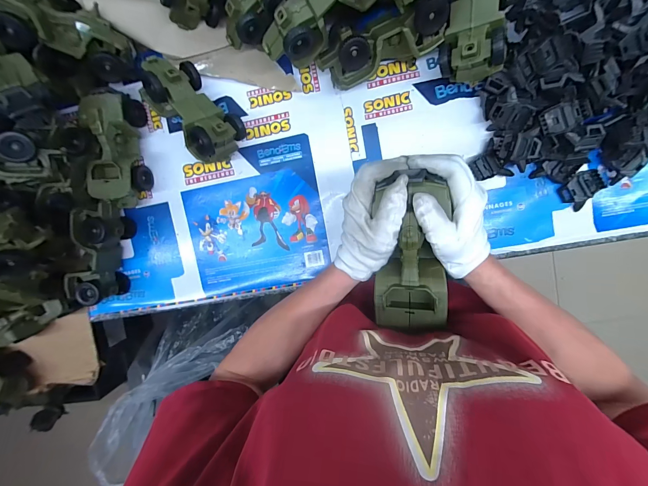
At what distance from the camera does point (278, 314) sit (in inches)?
14.37

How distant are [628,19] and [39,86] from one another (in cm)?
77.0

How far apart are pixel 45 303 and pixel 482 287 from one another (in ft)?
2.270

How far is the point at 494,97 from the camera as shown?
18.21 inches

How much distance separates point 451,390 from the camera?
0.197 m

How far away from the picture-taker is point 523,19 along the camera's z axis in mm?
431

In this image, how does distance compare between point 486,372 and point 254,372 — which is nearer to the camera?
point 486,372

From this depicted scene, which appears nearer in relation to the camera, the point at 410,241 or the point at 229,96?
the point at 410,241

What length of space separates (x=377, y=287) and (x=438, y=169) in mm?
143

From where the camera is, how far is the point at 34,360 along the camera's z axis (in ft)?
2.095

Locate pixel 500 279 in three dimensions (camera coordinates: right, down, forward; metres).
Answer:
(0.192, 0.040, 0.324)

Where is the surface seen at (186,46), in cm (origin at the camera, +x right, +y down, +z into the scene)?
(-25.2, -36.1, 54.8)

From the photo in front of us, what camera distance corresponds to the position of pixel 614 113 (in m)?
0.425

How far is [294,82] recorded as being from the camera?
0.515 metres

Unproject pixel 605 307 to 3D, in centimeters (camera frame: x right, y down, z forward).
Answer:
(99.9, 23.0, 105.8)

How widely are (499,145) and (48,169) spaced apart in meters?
0.699

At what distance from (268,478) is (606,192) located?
24.05 inches

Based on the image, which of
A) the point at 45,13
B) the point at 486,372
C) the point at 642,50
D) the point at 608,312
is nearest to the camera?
the point at 486,372

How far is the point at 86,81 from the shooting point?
20.18 inches

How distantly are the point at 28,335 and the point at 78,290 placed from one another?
0.196 meters

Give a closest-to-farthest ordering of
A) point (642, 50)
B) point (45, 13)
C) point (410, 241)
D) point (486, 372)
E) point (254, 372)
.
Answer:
point (486, 372), point (410, 241), point (254, 372), point (642, 50), point (45, 13)

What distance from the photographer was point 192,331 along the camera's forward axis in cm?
83.2

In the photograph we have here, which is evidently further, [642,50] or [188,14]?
[188,14]
